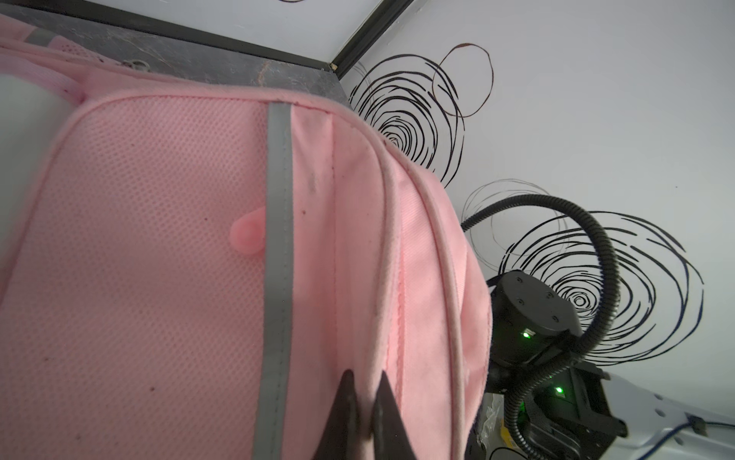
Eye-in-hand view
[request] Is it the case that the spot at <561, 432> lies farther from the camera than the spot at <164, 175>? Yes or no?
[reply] yes
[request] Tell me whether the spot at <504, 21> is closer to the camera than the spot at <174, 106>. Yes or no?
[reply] no
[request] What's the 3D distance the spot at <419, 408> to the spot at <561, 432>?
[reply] 193 millimeters
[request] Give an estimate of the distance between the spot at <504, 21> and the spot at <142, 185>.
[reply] 586 millimeters
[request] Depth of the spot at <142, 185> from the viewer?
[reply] 109 millimeters
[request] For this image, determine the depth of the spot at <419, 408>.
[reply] 115 millimeters
